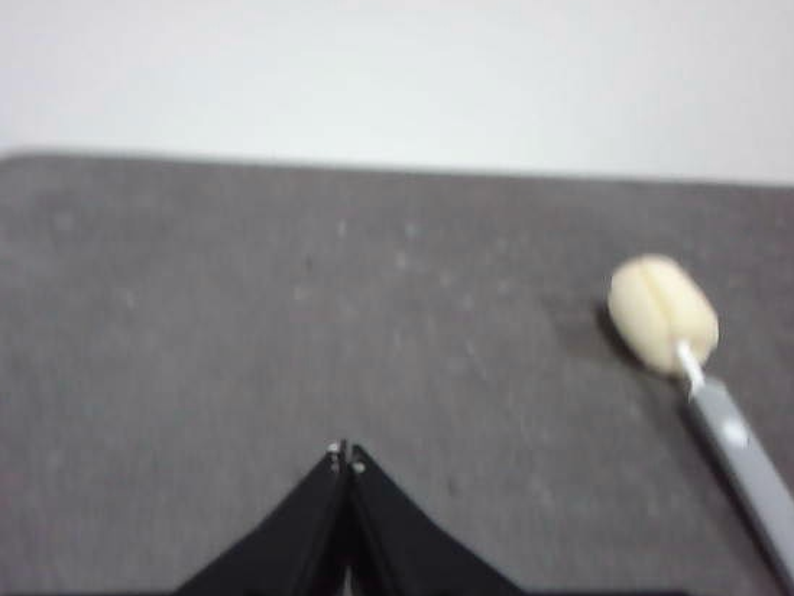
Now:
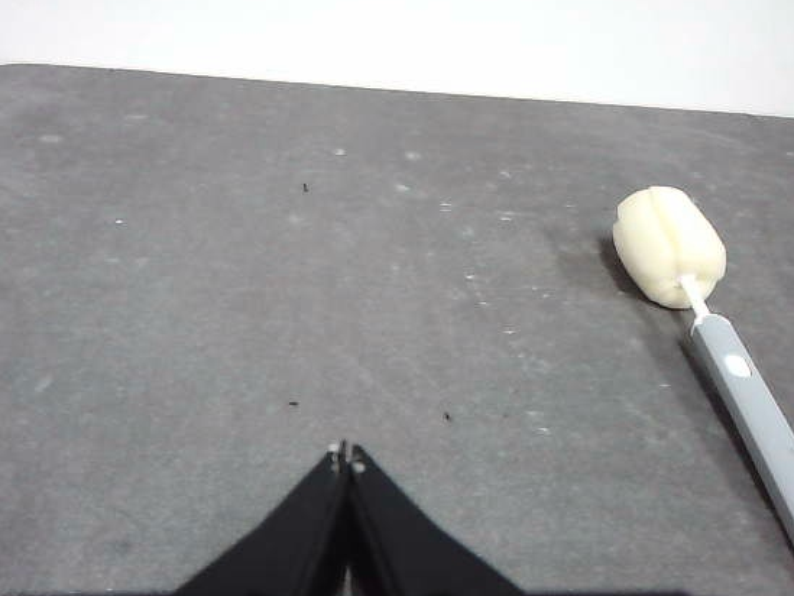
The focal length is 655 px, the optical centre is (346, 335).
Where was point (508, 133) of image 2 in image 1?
[504, 208]
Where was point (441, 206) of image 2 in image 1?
[441, 278]
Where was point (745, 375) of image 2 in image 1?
[743, 442]
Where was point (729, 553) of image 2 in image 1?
out of view
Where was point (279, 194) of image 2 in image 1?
[284, 270]
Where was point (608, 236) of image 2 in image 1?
[603, 305]
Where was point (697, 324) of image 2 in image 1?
[695, 391]
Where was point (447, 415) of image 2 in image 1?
[449, 485]
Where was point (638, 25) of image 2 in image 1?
[625, 105]
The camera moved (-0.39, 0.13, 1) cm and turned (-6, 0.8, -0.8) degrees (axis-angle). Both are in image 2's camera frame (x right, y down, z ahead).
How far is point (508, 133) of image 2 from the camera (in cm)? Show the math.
Same point in image 1: (504, 208)
Lens distortion: small
Corrected for the turn = (504, 208) rotated by (6, -0.8, 0.8) degrees = (501, 138)
Parallax in x = 501 - 508 = -7 px, too small to triangulate
Estimated depth ~ 63.0 cm
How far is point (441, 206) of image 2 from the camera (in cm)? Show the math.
Same point in image 1: (441, 278)
Lens distortion: small
Corrected for the turn = (441, 278) rotated by (6, -0.8, 0.8) degrees = (434, 209)
Parallax in x = 434 - 441 = -7 px, too small to triangulate
Estimated depth ~ 49.0 cm
